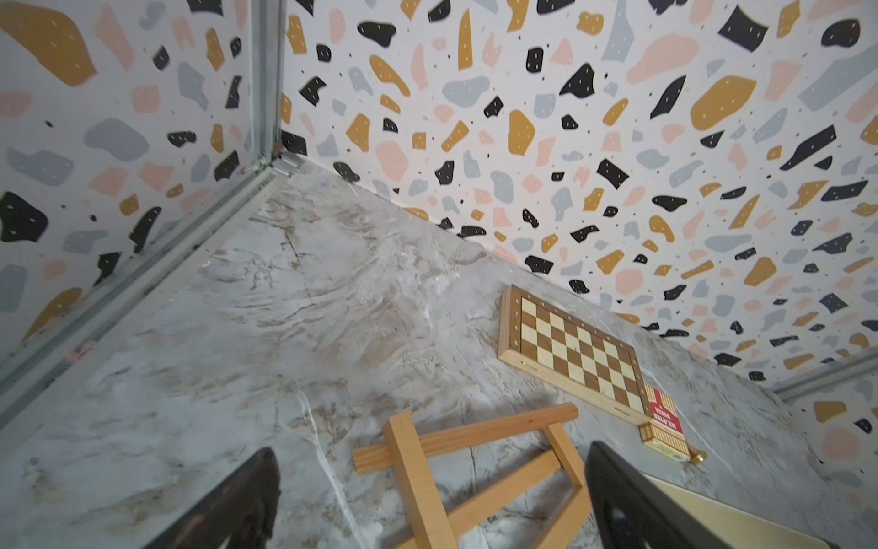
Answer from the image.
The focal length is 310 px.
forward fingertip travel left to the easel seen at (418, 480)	95 millimeters
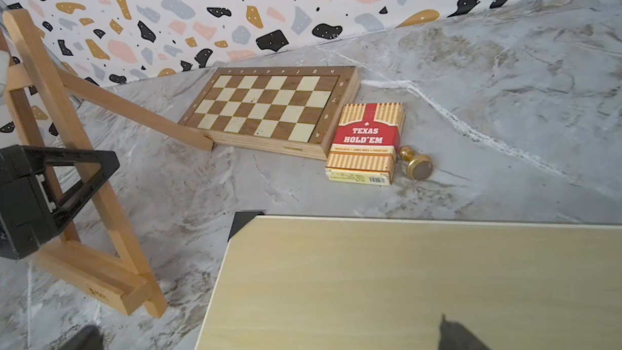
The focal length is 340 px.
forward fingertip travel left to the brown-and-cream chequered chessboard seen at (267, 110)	352 millimeters
